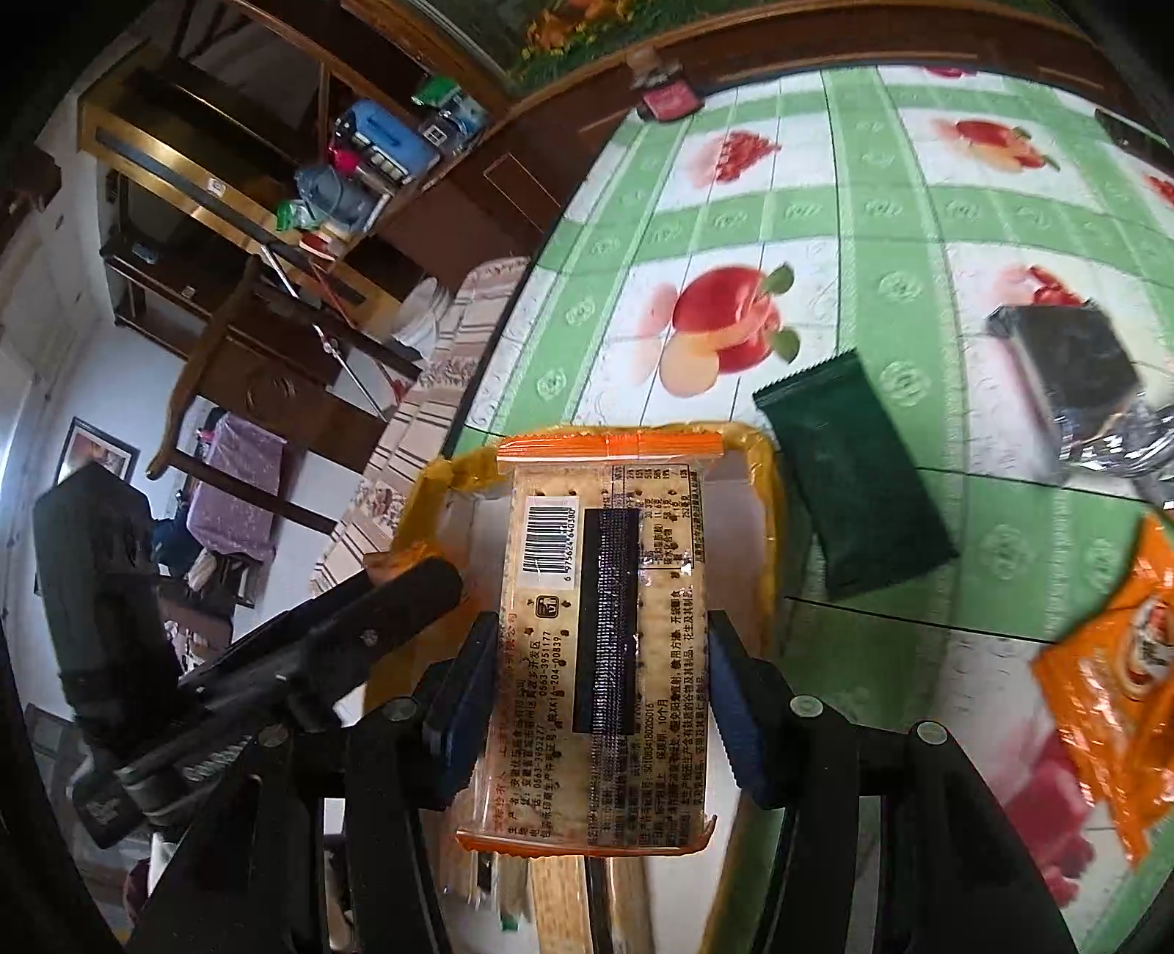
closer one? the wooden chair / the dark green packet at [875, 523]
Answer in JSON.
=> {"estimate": "dark green packet"}
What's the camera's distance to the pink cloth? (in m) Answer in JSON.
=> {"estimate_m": 2.384}
